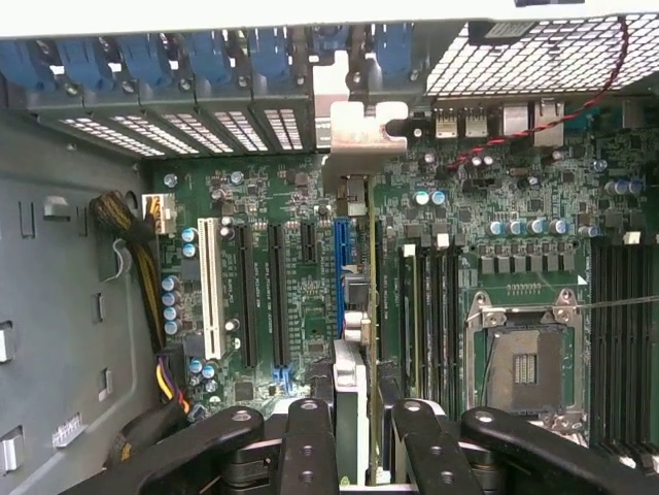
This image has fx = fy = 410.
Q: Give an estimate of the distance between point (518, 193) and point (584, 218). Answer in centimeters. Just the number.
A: 4.5
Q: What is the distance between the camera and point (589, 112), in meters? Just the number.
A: 0.240
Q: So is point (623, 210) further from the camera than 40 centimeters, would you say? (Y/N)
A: N
